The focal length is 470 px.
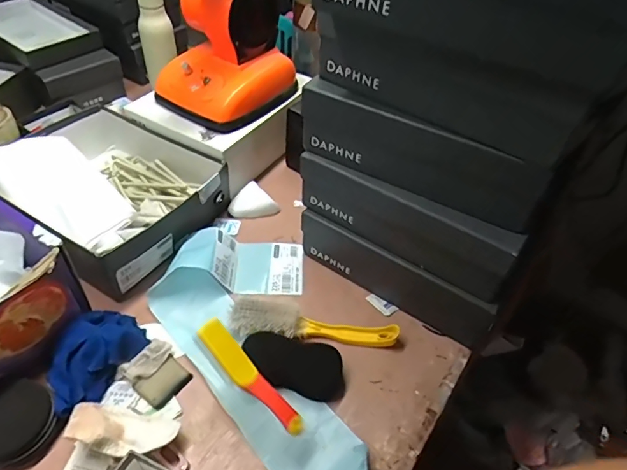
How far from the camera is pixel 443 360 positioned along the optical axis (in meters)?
0.627

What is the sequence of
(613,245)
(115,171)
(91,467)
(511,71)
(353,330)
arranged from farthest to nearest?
(613,245) > (115,171) > (353,330) > (91,467) > (511,71)

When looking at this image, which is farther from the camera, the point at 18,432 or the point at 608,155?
the point at 608,155

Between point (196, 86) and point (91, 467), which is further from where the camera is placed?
point (196, 86)

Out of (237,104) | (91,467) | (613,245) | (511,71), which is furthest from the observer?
(613,245)

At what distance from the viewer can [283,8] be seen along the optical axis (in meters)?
1.035

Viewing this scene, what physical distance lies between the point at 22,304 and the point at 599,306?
3.423 feet

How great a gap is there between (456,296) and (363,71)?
300mm

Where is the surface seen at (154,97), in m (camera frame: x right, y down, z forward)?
(-0.277, -0.240, 0.812)

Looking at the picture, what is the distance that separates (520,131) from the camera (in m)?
0.482

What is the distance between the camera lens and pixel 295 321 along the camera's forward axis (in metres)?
0.617

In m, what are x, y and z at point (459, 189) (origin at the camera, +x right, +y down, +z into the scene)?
(0.168, -0.053, 0.537)

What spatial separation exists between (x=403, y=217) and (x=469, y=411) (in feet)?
1.733

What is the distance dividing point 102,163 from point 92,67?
0.242 meters

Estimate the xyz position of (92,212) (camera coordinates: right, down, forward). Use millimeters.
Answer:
(-323, -33, 681)

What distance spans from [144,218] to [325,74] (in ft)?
1.185

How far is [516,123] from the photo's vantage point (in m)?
0.473

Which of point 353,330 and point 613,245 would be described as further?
point 613,245

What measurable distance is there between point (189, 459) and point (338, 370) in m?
0.201

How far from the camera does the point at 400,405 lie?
0.579 meters

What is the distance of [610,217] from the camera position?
0.999m

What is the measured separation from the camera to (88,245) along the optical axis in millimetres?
645

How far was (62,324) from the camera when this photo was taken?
1.946ft
